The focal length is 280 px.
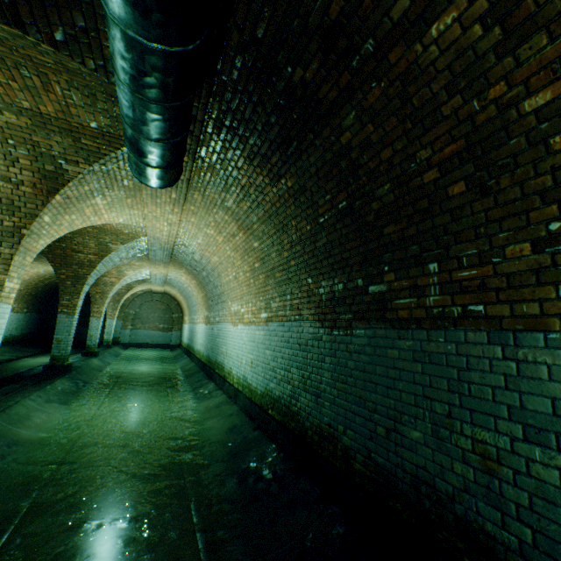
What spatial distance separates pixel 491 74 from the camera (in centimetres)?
176

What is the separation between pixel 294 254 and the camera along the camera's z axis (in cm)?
456

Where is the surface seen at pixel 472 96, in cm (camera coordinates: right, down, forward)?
(128, -123, 188)

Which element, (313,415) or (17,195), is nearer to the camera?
(313,415)

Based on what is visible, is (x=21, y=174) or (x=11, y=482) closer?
(x=11, y=482)

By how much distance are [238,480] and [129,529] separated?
1300mm

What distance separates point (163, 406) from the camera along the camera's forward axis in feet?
25.1

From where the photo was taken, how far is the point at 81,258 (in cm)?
904

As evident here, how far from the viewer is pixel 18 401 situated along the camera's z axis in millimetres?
5660

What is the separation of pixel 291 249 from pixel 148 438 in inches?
180

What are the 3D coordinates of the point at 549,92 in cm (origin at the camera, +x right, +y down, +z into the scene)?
(151, -106, 158)

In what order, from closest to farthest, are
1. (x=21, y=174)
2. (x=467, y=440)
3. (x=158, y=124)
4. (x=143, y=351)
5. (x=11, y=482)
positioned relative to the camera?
(x=467, y=440)
(x=158, y=124)
(x=11, y=482)
(x=21, y=174)
(x=143, y=351)

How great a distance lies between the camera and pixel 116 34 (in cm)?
177

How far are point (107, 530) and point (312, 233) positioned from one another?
415cm

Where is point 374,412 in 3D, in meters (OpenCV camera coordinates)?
(0.94, 1.31, 2.79)

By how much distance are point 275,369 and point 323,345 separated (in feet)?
5.54

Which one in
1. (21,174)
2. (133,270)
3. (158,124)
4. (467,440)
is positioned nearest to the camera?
(467,440)

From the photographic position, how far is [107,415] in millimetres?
6629

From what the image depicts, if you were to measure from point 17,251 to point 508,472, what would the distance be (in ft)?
22.6

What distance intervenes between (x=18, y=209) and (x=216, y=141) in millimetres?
3593

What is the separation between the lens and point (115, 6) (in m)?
1.60

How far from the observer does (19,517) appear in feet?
9.53

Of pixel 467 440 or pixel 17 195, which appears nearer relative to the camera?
pixel 467 440
